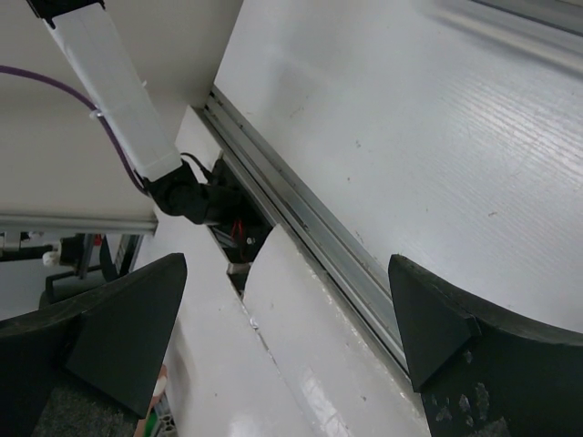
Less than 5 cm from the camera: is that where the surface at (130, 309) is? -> no
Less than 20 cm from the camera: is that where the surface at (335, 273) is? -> no
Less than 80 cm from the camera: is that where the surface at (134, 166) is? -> yes
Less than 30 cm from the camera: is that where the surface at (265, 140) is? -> no
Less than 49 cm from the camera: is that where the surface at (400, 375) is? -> yes
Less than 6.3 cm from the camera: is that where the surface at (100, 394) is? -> no
